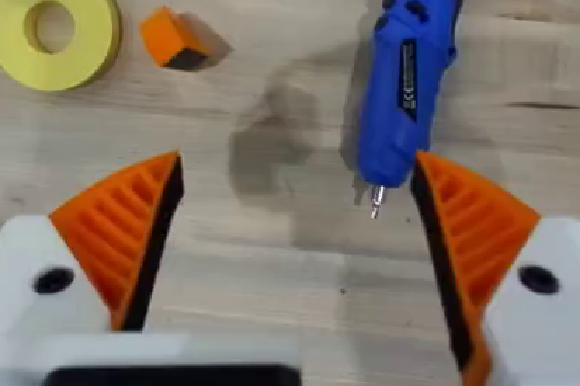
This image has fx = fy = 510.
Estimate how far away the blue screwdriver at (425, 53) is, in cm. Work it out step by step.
Actual size ≈ 5.4 cm
Edge pixels: (374, 45), (454, 58)
Size in pixels = √((454 − 374)² + (58 − 45)²) = 81 px
Distance = focal length × actual size / size in pixels = 510 × 5.4 / 81 = 34.0 cm
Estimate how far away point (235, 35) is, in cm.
37.1
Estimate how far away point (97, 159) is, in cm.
38.2
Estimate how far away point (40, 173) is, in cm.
38.5
